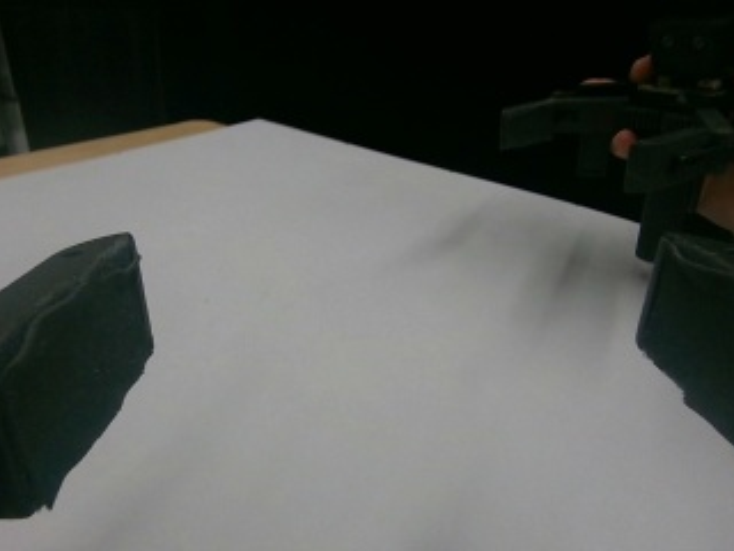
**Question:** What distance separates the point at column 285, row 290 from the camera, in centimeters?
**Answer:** approx. 28.9 centimeters

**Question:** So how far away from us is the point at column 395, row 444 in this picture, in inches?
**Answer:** approx. 7.9 inches

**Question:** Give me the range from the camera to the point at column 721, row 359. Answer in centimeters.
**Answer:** approx. 7.3 centimeters

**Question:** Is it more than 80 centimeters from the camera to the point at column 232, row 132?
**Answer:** no

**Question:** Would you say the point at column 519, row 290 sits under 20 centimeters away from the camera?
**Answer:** no

